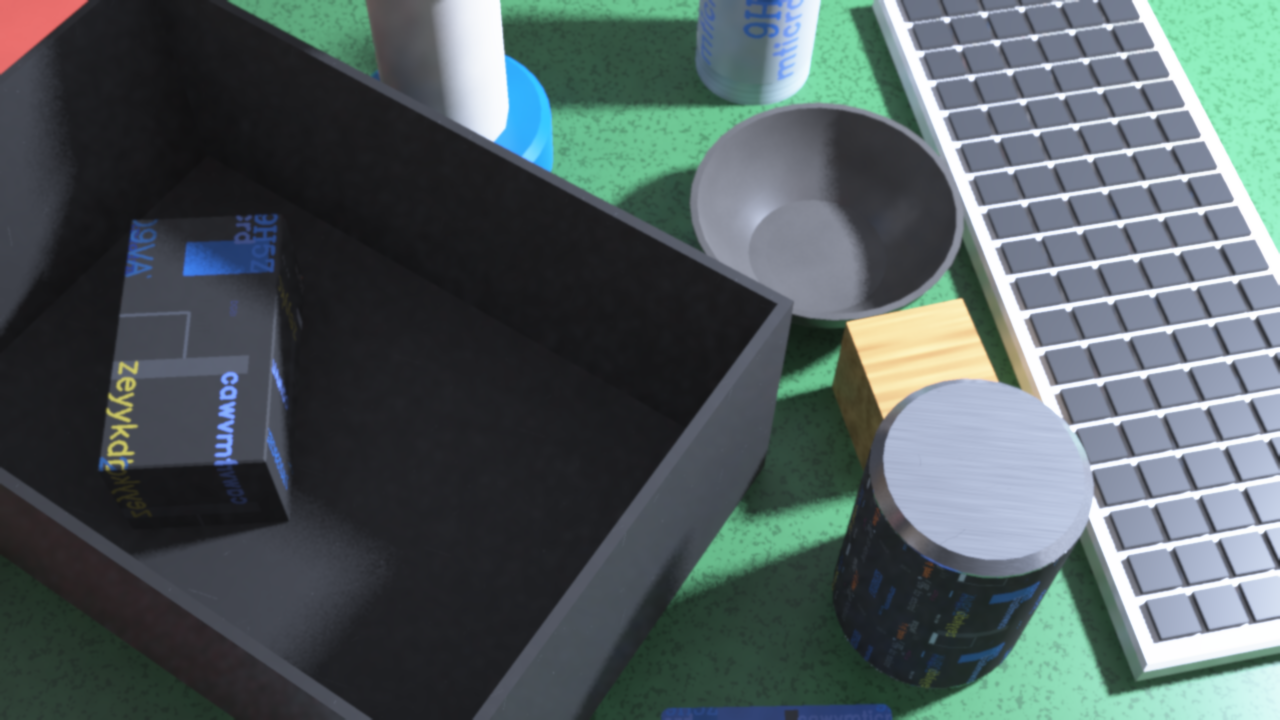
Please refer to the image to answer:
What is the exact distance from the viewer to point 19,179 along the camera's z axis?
60.6 cm

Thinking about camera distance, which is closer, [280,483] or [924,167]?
[280,483]

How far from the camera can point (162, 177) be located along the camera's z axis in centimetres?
68.5

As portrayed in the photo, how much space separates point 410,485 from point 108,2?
22.4cm

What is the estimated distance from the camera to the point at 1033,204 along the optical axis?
0.68m

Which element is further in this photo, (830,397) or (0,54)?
(0,54)

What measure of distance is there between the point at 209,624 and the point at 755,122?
1.101 ft

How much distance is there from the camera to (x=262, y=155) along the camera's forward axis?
2.209 feet

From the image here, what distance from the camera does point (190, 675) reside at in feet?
1.81

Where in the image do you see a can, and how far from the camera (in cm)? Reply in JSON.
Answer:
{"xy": [958, 530], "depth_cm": 49.2}

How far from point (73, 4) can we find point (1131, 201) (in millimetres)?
513

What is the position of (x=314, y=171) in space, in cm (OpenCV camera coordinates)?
(-13.9, -8.1, 65.5)

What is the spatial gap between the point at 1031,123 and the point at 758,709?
30.9cm

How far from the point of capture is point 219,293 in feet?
1.98

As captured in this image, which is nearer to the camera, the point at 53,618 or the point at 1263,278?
the point at 53,618

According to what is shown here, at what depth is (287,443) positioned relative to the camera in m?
0.61

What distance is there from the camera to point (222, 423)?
57.3 centimetres

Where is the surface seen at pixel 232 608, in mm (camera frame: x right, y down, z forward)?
(-156, 95, 588)
